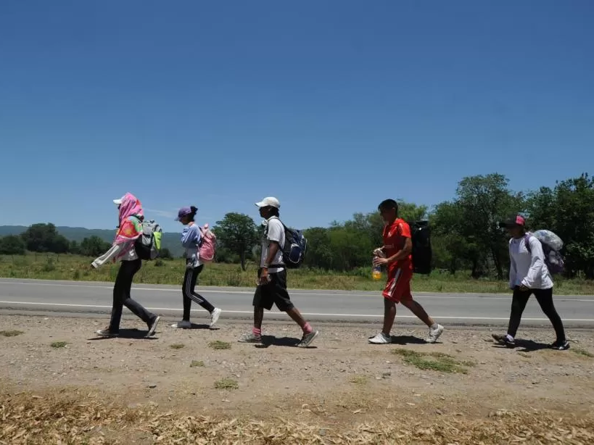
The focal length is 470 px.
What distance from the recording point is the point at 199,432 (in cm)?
346

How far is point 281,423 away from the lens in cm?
360

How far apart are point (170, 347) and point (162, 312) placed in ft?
12.2

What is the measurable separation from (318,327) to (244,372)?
10.7ft

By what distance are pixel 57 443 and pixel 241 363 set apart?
6.88 feet

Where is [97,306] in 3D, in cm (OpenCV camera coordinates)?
(-431, 181, 995)

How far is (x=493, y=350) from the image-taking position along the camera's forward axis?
6178mm

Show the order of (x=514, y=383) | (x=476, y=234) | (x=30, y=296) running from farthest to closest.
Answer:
(x=476, y=234), (x=30, y=296), (x=514, y=383)

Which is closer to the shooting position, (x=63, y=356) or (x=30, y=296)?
(x=63, y=356)

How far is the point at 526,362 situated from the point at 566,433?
2085 mm

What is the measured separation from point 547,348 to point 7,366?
6628 mm

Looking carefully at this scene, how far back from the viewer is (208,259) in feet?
23.6

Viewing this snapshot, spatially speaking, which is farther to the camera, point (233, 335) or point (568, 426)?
point (233, 335)

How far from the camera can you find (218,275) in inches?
947

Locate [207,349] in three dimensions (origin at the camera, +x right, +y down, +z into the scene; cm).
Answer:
(-110, 156, 567)

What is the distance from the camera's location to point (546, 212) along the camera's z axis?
1458 inches

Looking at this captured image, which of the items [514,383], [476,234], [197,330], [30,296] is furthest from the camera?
[476,234]

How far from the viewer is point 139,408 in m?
3.80

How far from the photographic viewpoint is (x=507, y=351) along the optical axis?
6155mm

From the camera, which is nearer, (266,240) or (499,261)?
(266,240)

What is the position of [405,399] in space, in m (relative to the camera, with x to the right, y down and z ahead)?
(0.95, 1.56, 4.12)

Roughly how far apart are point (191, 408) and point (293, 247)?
260cm

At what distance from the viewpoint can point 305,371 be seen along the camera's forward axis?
16.0 feet
